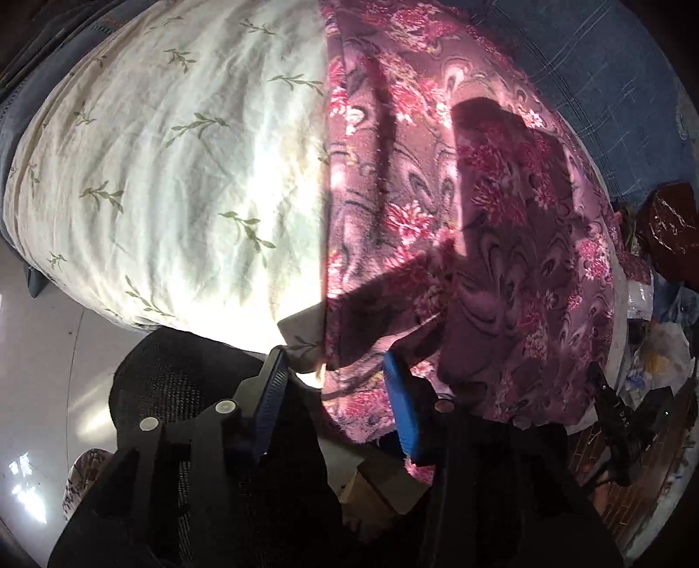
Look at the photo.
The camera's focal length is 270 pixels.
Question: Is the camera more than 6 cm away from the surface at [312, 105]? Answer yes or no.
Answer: Yes

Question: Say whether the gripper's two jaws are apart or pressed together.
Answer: Apart

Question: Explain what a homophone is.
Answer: A homophone is a word that sounds the same as another word but has a different meaning, such as "pair" and "pear".

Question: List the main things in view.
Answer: Patterned fabrics, blue cloth, gripper jaws, tiled floor, clutter

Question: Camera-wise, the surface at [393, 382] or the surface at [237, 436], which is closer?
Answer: surface at [237, 436]

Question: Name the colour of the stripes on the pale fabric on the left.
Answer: The pale fabric on the left has no stripes; it is printed with small green leafy sprigs.

